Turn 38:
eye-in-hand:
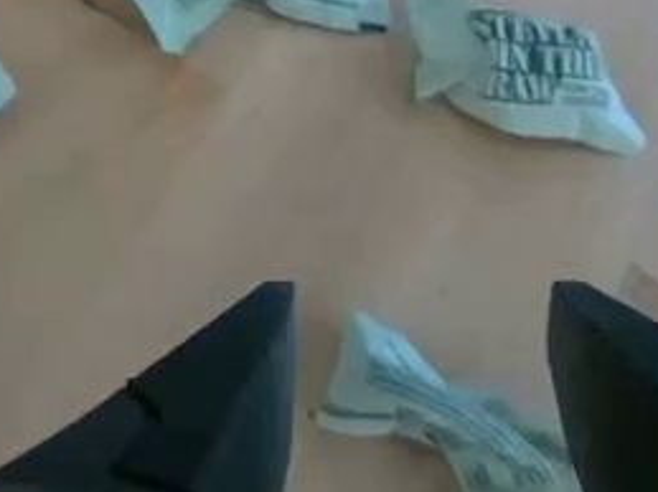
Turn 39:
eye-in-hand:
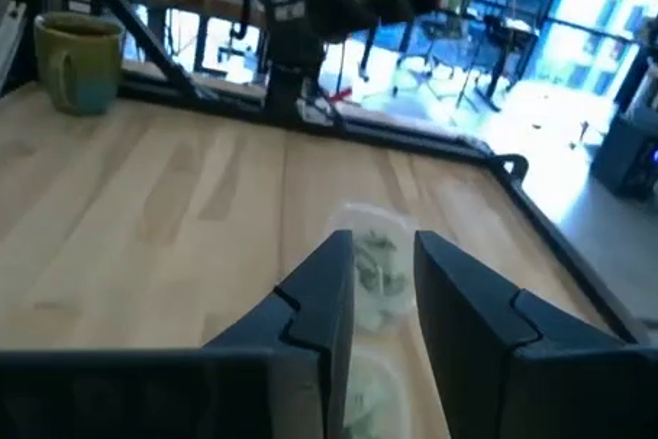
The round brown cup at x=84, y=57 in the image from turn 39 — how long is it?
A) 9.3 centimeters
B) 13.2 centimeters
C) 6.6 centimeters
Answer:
B
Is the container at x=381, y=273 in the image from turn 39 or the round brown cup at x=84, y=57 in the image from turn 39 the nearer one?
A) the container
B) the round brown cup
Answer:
A
